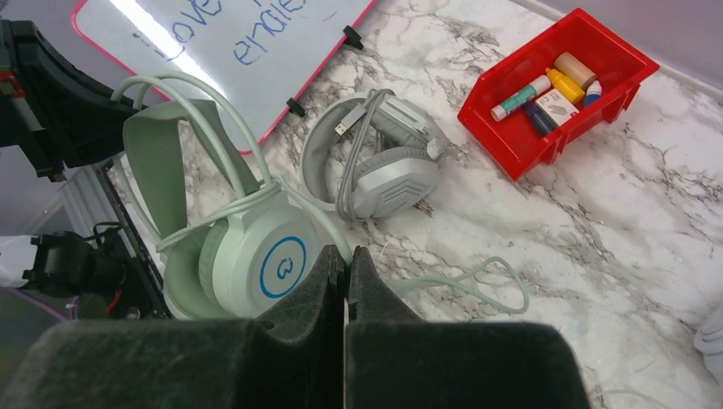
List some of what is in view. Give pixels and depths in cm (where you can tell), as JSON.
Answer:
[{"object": "blue ring", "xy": [277, 266]}, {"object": "grey-white headset", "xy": [384, 170], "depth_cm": 42.9}]

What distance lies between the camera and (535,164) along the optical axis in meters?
0.456

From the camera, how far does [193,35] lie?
545mm

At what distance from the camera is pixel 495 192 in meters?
0.478

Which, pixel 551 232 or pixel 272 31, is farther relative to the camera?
pixel 272 31

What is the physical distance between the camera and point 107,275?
1.963 feet

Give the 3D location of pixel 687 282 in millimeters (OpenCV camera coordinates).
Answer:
(341, 80, 384)

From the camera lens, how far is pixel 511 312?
42.9cm

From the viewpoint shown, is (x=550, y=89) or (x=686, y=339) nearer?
(x=686, y=339)

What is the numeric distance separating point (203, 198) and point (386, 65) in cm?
38.4

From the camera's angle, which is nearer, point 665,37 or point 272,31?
point 665,37

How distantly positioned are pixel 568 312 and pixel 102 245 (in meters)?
0.749

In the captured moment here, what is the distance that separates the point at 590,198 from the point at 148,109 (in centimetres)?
47.3

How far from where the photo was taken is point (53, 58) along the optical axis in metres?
0.264

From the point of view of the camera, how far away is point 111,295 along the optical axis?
62.2 cm

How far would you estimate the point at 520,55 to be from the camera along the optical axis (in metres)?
0.443

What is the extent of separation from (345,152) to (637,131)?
1.255ft

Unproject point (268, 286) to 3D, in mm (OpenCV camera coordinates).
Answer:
(-71, 60, 279)
